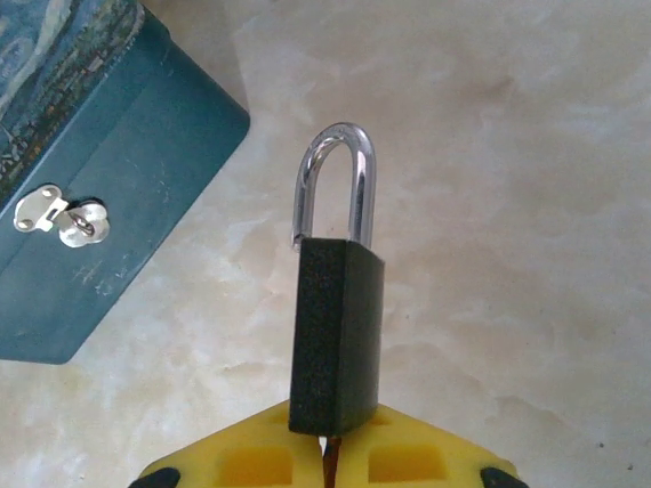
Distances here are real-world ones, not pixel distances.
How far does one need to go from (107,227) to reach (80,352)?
0.256ft

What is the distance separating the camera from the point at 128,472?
19.4 cm

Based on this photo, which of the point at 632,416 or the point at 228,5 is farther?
the point at 228,5

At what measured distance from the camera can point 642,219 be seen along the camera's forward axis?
139 millimetres

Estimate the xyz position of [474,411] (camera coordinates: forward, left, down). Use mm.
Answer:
(143, -48, 53)

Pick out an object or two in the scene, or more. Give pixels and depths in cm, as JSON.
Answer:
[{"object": "padlock", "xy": [337, 332], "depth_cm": 6.6}, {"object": "small silver clasp", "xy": [64, 218], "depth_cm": 18.1}]

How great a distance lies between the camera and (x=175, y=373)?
0.654 feet

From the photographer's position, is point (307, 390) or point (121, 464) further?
point (121, 464)

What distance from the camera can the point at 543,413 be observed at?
5.29 inches

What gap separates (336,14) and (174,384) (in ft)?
0.638

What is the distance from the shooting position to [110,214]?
7.77 inches

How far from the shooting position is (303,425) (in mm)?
65

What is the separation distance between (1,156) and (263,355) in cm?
13.2

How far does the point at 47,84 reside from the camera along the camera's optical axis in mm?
177

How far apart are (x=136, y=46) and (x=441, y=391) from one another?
16.3cm

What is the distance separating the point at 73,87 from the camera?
16.8 centimetres

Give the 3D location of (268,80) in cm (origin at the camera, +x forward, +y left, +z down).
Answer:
(23.2, 2.9, -8.4)

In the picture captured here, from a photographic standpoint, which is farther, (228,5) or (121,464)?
(228,5)
